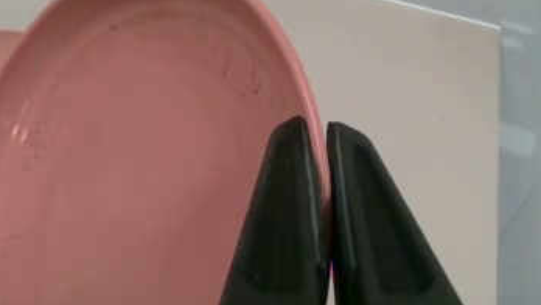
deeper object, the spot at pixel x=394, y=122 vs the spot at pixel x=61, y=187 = spot at pixel x=394, y=122
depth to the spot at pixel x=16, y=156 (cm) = 21.6
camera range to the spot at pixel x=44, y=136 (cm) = 21.4
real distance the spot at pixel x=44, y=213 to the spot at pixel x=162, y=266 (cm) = 6.8
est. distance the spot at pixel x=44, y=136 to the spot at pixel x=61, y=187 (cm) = 2.4
